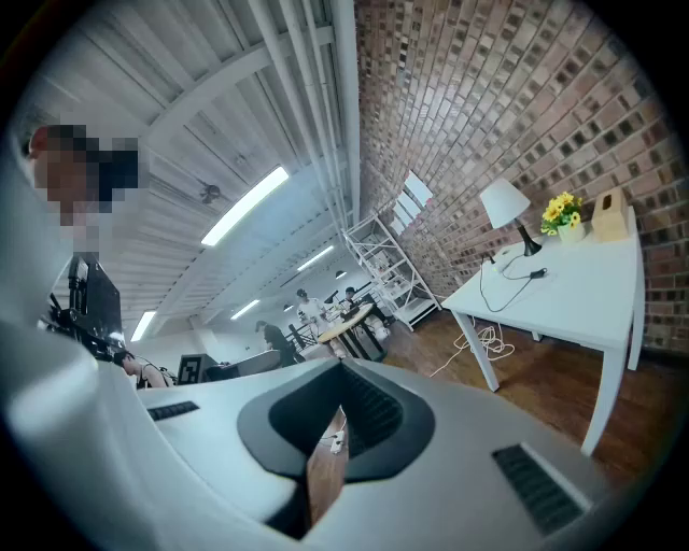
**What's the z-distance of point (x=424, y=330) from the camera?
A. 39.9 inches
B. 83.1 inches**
B

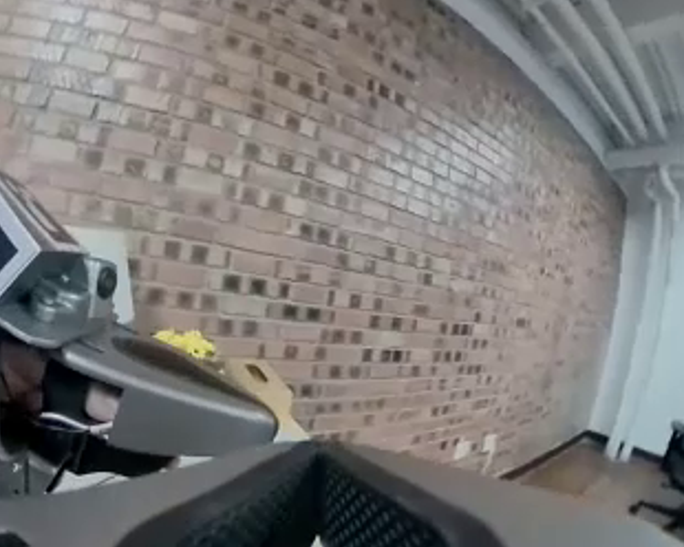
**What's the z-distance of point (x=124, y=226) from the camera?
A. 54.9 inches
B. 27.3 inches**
B

